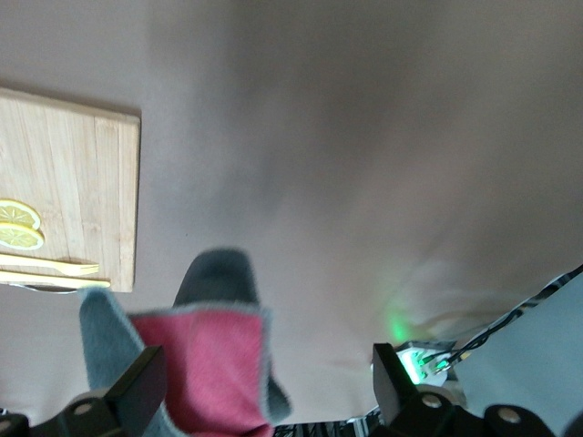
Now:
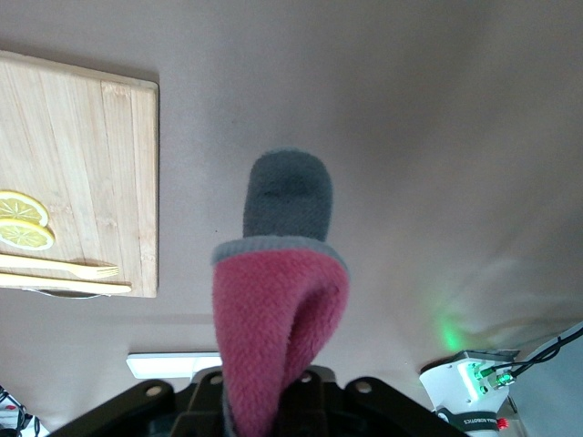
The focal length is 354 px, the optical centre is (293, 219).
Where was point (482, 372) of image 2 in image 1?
[423, 360]
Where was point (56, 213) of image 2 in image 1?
[48, 218]
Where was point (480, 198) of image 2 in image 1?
[406, 211]
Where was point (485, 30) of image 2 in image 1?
[394, 87]
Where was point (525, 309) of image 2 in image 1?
[457, 303]
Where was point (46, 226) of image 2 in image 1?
[38, 229]
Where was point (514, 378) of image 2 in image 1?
[450, 363]
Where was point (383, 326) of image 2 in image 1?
[335, 319]
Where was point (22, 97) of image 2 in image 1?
[28, 127]
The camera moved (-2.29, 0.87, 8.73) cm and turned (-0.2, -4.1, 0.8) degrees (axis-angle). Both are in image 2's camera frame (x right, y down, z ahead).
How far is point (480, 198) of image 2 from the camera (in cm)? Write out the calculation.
In image 1: (406, 211)
Lens distortion: small
With the camera's turn undone = (406, 211) rotated by (0.2, 4.1, -0.8) degrees = (434, 208)
Shift in x = 434 - 480 = -46 px
Pixels from centre = 434 - 293 = 141 px
Depth = (focal length * move right - pixels from centre * move ahead) / shift = (354 * (-2.29) - 141 * 8.73) / (-46) = (-810.66 - 1230.93) / (-46) = -2041.59 / (-46) = 44.4 cm
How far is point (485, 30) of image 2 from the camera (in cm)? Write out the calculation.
In image 1: (394, 87)
Lens distortion: small
With the camera's turn undone = (394, 87) rotated by (0.2, 4.1, -0.8) degrees = (420, 81)
Shift in x = 420 - 485 = -65 px
Pixels from centre = 420 - 293 = 127 px
Depth = (focal length * move right - pixels from centre * move ahead) / shift = (354 * (-2.29) - 127 * 8.73) / (-65) = (-810.66 - 1108.71) / (-65) = -1919.37 / (-65) = 29.5 cm
